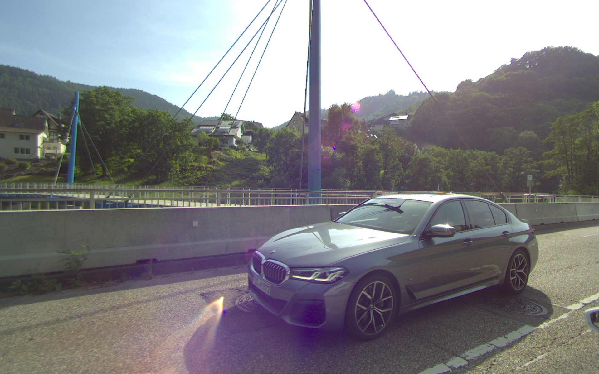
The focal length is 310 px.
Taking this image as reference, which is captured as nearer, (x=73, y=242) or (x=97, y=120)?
(x=73, y=242)

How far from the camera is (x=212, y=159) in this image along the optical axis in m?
74.2

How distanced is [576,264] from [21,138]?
89.8m

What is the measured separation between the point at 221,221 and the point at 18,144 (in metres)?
84.6

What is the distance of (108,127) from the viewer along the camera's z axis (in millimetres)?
56756

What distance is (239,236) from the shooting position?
6.19m

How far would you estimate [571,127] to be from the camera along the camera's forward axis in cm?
4606

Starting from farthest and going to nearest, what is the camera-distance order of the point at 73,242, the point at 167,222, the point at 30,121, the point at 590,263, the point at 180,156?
the point at 30,121
the point at 180,156
the point at 590,263
the point at 167,222
the point at 73,242

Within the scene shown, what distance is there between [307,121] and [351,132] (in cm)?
5465

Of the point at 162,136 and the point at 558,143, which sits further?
the point at 162,136

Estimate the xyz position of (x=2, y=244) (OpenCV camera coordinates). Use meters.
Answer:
(-4.28, 0.76, 4.38)

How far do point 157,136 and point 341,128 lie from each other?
142ft

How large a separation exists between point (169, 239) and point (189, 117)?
64.5 metres

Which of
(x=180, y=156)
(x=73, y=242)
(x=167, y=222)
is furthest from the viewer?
(x=180, y=156)

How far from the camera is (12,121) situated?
69.9 metres

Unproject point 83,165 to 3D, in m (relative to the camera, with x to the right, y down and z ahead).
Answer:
(-43.30, -4.53, 60.87)

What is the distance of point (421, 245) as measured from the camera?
346cm

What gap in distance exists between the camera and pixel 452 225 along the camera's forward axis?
404cm

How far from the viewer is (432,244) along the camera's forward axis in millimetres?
3746

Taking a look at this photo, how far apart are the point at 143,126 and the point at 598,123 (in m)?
77.9

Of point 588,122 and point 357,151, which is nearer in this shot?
point 588,122

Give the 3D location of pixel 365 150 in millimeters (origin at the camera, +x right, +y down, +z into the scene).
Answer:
(14133, -8203, 67677)

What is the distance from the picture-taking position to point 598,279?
5391 mm
